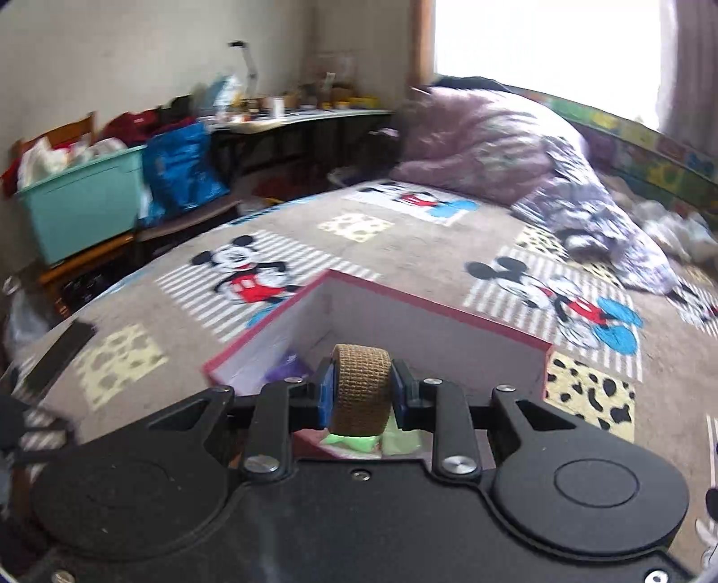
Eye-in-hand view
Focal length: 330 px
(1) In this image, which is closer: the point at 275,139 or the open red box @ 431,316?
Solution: open red box @ 431,316
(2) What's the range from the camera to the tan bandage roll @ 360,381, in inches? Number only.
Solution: 5.0
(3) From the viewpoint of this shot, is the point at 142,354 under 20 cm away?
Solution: no
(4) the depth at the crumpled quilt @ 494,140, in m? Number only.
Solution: 0.975
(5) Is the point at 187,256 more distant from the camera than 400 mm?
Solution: yes
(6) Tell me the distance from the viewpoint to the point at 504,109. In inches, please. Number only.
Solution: 39.1
